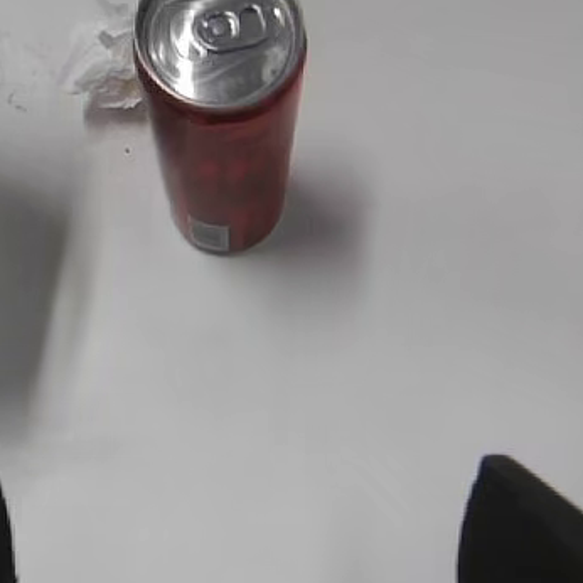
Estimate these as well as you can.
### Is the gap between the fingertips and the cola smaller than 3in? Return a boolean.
False

